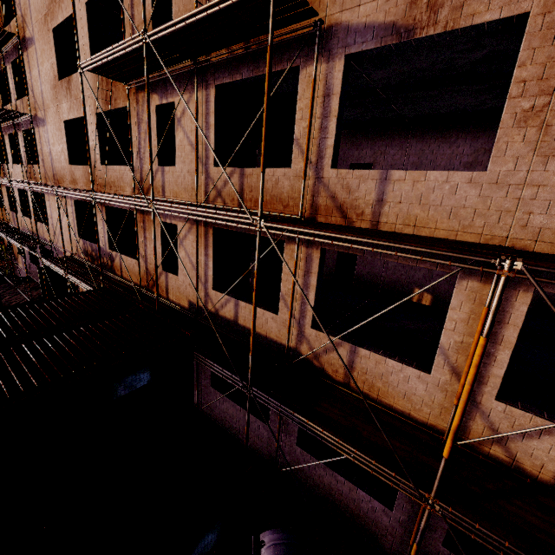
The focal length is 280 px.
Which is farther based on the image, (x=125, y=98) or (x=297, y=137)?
(x=125, y=98)

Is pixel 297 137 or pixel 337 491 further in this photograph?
pixel 337 491

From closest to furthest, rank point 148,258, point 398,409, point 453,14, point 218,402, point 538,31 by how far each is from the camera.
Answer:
point 538,31, point 453,14, point 398,409, point 218,402, point 148,258

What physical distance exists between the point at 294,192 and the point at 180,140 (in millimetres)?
4939

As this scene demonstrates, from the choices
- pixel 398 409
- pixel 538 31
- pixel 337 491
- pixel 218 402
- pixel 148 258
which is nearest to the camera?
pixel 538 31

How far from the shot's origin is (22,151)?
1998 centimetres

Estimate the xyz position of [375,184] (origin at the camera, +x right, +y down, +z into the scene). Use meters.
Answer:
(2.05, -1.94, 5.78)

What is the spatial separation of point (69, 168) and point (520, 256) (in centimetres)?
1961

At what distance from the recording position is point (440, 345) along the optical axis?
220 inches

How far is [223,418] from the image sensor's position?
35.1 ft

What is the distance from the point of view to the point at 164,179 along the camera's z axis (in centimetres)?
1022

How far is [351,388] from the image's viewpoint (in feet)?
23.0

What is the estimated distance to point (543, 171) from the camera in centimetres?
427

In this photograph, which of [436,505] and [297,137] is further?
[297,137]

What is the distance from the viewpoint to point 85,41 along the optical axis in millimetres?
11844

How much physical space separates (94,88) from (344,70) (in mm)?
11911

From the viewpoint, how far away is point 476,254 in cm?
363

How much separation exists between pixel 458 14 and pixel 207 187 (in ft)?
22.7

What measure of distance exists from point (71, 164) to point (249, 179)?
44.4 feet

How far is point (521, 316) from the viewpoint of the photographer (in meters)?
4.74

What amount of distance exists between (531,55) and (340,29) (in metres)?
3.40

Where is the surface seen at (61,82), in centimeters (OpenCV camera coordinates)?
(-1093, -984, 1402)

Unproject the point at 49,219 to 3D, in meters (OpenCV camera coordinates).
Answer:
(-15.59, -3.95, 19.00)
